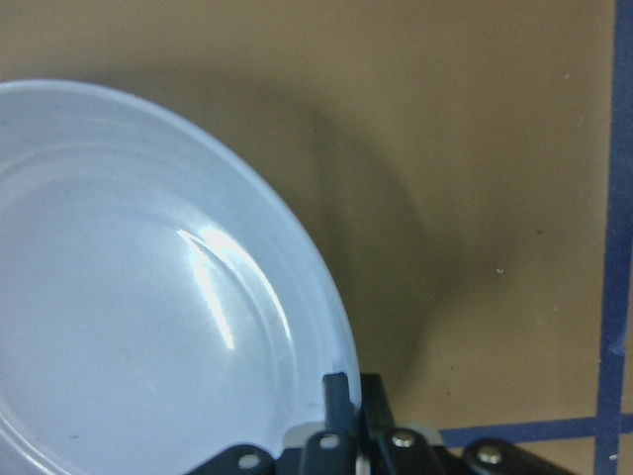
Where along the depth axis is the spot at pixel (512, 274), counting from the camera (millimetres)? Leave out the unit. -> 172
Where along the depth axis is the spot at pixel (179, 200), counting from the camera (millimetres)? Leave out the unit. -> 173
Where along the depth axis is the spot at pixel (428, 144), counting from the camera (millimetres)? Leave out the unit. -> 160
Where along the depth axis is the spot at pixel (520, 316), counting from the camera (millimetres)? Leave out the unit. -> 176
